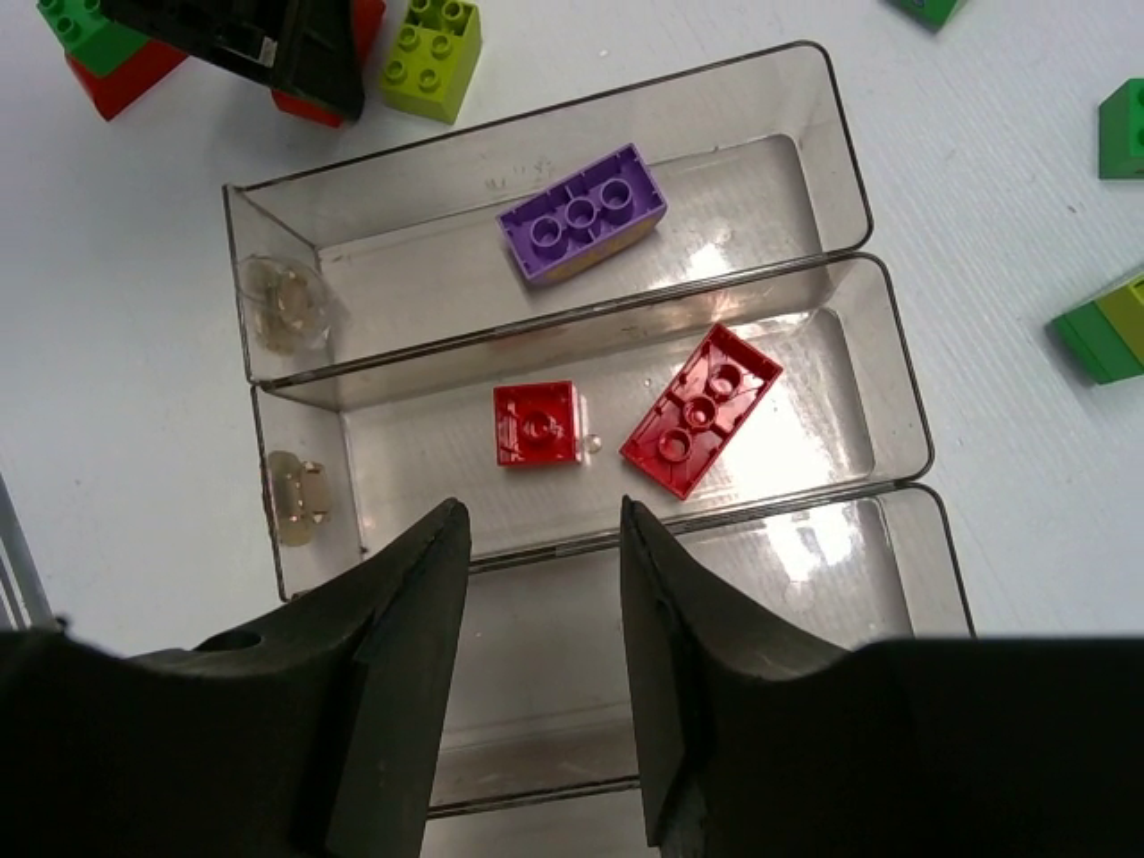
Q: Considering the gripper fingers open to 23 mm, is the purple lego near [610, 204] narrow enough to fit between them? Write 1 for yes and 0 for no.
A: 0
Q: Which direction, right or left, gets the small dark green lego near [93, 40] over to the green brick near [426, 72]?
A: right
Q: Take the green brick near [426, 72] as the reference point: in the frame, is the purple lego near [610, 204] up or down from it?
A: down
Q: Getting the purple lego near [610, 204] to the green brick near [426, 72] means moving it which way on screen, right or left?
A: left
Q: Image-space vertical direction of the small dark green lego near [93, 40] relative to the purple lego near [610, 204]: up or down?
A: up
